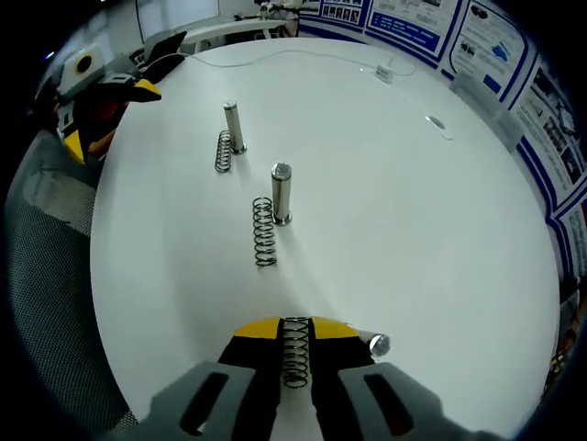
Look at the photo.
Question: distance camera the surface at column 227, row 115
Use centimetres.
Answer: 14.0 cm.

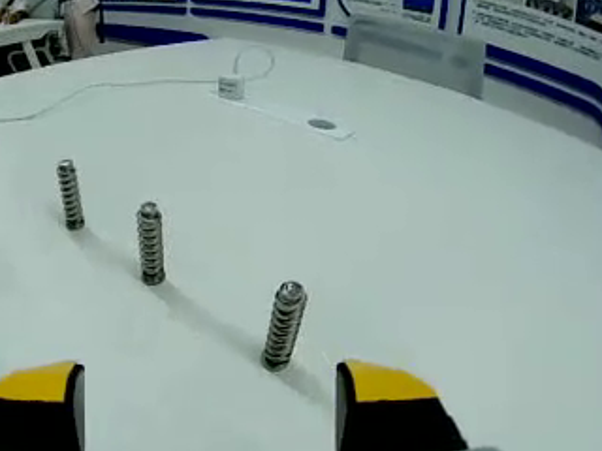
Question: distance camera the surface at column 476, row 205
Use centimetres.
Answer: 41.6 cm.

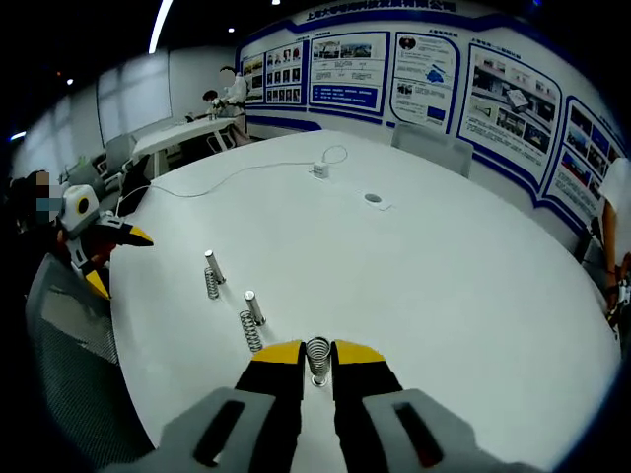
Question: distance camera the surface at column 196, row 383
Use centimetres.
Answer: 16.4 cm.

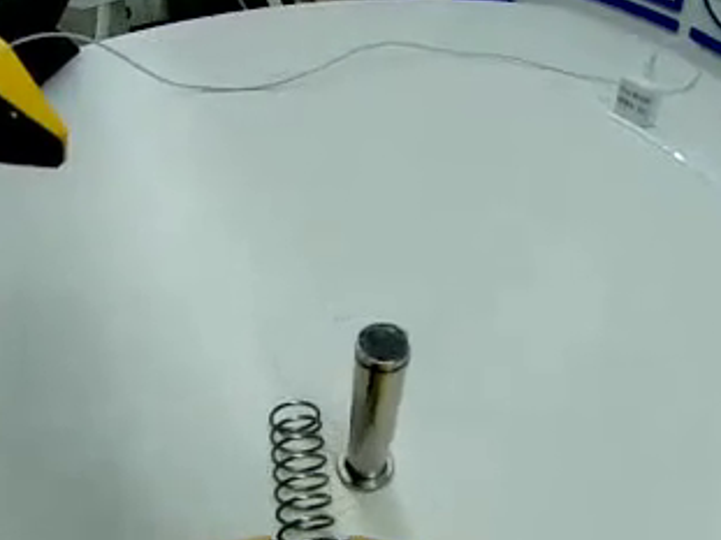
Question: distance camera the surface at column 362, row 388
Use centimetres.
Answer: 10.0 cm.

